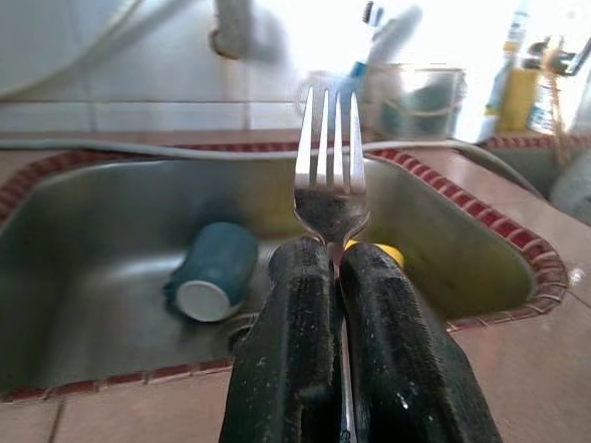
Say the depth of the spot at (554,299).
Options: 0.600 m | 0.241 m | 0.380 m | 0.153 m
0.241 m
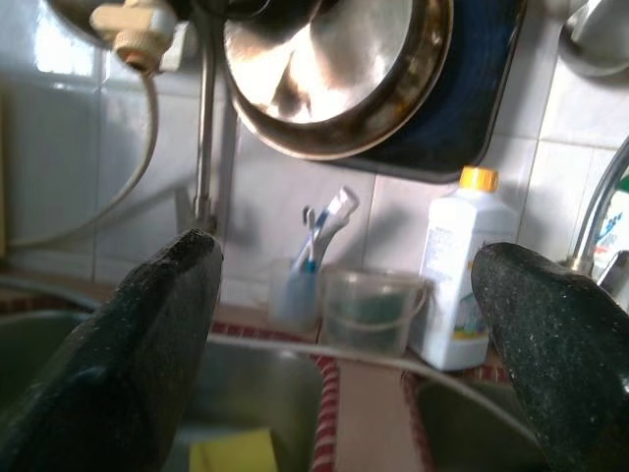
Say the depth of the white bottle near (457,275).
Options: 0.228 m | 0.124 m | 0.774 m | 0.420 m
0.420 m
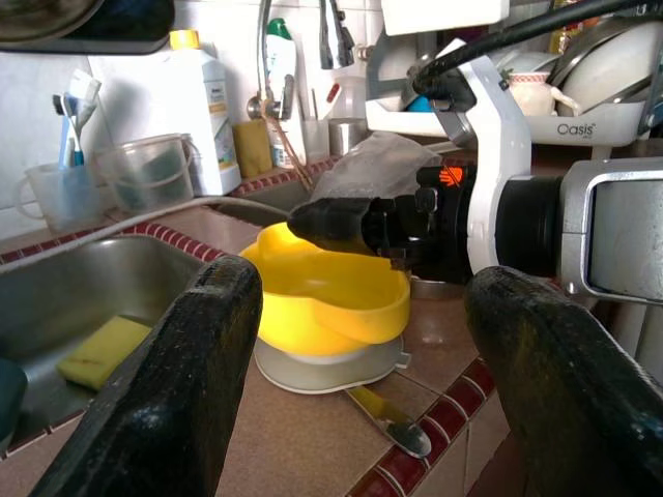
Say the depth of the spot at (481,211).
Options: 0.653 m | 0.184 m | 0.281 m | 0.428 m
0.184 m
